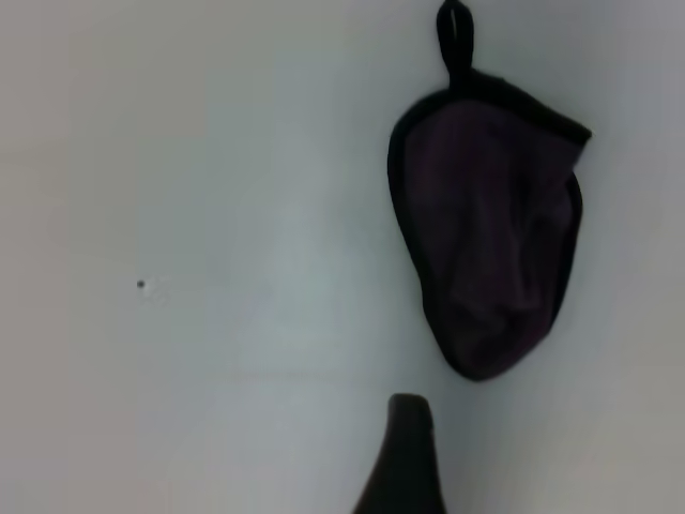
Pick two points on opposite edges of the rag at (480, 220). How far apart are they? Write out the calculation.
Real span: about 17.5 cm
Opposite edges: (464, 376), (496, 77)
Span in the image = sqrt((496 - 464)^2 + (376 - 77)^2) = 301 px
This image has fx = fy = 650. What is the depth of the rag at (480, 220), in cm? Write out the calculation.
Distance from the camera = focal length * real span / span in the image = 650 * 17.5 / 301 = 37.8 cm
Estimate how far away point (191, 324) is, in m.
0.395
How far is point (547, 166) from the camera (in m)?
0.361
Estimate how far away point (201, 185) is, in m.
0.376
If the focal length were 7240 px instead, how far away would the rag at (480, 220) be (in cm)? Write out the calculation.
Distance from the camera = focal length * real span / span in the image = 7240 * 17.5 / 301 = 420.9 cm
